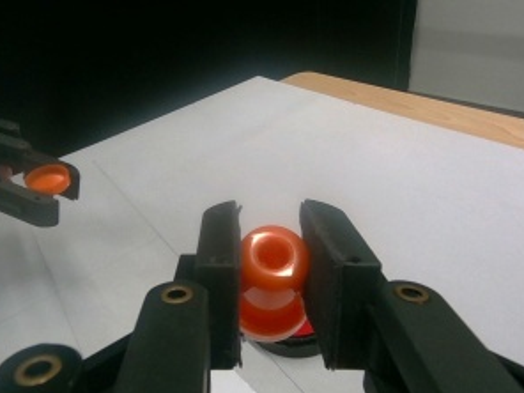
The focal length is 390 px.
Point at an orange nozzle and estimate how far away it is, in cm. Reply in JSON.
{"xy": [48, 179], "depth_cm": 24.5}
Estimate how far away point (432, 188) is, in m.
0.321
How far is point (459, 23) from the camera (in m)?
1.440
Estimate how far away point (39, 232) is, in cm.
37.0
